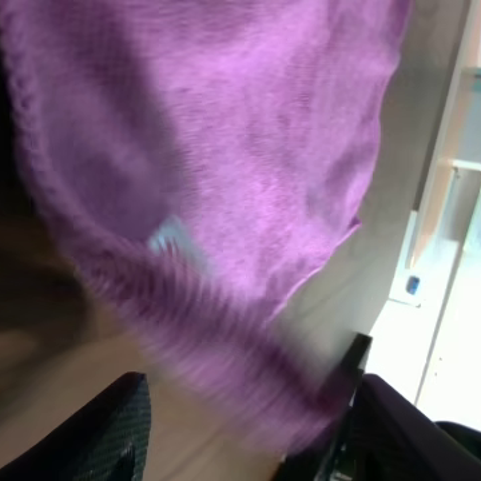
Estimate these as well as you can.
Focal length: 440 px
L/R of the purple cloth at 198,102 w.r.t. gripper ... left
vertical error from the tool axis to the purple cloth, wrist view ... up: 0.05 m
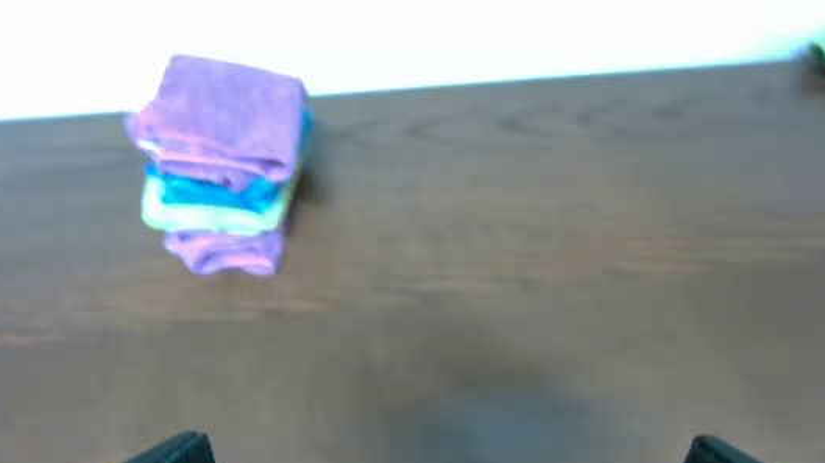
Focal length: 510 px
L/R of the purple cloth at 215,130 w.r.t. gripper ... left
